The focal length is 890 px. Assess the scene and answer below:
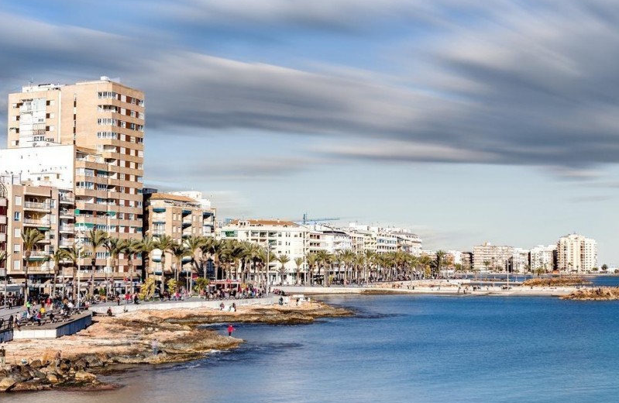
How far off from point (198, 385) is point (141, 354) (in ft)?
45.1

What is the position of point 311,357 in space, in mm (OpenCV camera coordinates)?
(141, 12957, 73621)

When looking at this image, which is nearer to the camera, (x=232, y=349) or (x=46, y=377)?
(x=46, y=377)

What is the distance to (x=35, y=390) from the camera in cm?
5056

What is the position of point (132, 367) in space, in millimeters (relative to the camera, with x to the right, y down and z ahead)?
(-12399, 11644, 62522)

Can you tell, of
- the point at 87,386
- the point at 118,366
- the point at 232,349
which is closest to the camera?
the point at 87,386

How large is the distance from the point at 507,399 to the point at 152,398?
20.3m

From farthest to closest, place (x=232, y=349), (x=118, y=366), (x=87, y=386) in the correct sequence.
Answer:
(x=232, y=349)
(x=118, y=366)
(x=87, y=386)

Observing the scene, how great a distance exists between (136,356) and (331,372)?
48.6 ft

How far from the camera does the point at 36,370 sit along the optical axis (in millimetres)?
53880

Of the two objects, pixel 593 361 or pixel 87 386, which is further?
pixel 593 361

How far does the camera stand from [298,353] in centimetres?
7722

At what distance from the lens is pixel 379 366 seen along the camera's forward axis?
68020 mm

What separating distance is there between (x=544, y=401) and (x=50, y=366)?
3026cm

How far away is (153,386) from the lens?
177 ft

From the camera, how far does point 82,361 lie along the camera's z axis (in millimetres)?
60120

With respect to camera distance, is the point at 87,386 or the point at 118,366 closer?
the point at 87,386

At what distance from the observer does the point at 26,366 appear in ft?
180

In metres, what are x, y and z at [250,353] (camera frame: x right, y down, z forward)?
(-4.94, 12.83, 74.91)

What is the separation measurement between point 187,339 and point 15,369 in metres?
27.4

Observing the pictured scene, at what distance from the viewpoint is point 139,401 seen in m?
48.1

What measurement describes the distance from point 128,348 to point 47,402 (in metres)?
22.5

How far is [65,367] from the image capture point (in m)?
56.9
